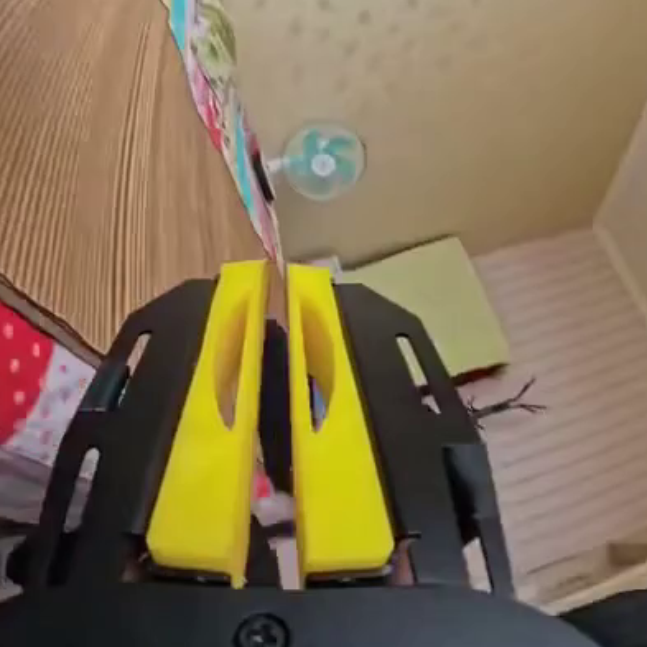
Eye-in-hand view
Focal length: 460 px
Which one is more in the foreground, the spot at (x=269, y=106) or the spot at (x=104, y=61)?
the spot at (x=104, y=61)
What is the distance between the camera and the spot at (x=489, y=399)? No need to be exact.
10 ft
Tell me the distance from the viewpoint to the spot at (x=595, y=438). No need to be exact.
9 ft
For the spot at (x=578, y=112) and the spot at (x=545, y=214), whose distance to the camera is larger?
the spot at (x=545, y=214)
